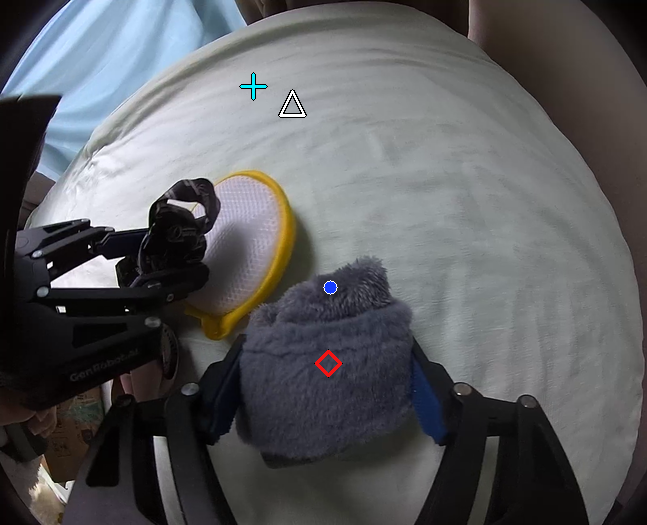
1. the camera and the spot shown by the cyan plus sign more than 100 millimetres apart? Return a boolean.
True
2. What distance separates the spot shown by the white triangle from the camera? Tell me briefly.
200 millimetres, roughly.
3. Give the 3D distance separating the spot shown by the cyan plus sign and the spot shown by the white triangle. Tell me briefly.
Roughly 84 millimetres in a straight line.
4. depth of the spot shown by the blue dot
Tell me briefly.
The camera is 98 millimetres from the spot shown by the blue dot.
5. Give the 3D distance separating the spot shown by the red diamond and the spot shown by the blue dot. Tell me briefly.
Approximately 30 millimetres.
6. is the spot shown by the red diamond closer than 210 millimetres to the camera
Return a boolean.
True
